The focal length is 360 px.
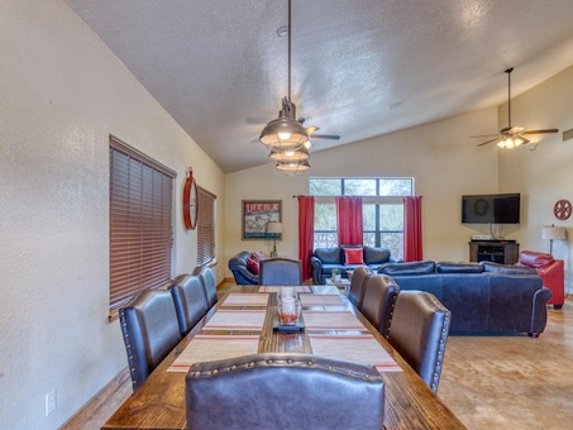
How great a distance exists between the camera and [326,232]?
8.24 m

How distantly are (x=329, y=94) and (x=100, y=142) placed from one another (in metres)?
3.03

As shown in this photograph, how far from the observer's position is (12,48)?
1.70 meters

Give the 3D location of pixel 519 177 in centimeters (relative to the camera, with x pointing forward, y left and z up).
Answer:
(764, -481, 76)

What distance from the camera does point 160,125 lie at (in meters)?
3.68

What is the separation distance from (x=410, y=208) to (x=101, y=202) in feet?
22.8

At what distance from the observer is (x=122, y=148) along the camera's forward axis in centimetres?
282

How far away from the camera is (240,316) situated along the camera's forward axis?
2.03 metres

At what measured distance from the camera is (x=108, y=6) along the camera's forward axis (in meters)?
2.16

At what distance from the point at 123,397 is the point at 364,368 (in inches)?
98.0

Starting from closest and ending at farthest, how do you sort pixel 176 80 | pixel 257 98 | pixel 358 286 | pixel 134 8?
1. pixel 134 8
2. pixel 358 286
3. pixel 176 80
4. pixel 257 98

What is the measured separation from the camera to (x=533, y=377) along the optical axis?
3009 mm

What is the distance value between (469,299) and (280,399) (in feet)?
13.2

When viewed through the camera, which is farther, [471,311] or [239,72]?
[471,311]

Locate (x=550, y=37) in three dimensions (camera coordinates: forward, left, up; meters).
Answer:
(4.84, -3.39, 2.27)

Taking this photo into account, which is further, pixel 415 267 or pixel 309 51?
pixel 415 267

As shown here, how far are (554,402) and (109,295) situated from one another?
3309 millimetres

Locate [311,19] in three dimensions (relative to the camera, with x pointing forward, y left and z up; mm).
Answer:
(2867, -191, 1505)

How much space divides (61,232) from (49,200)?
0.20 meters

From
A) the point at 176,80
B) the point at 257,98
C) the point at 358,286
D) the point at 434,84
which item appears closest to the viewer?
the point at 358,286

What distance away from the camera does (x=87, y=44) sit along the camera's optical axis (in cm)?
234

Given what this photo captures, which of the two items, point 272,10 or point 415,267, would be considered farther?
point 415,267

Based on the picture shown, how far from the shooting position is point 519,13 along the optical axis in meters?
3.88
